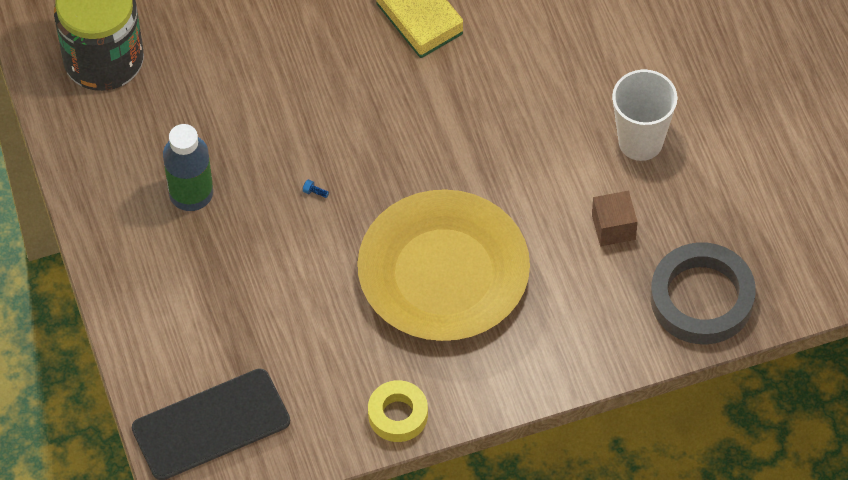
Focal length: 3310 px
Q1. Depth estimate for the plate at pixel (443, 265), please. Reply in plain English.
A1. I'd say 354 cm.

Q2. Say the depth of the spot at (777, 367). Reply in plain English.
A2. Its depth is about 425 cm.

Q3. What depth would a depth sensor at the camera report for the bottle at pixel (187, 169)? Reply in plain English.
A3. Estimated at 351 cm.

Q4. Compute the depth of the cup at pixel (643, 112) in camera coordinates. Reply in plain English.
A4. Approximately 361 cm.

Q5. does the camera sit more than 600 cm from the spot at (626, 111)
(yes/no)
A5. No.

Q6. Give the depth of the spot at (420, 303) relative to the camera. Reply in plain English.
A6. About 352 cm from the camera.

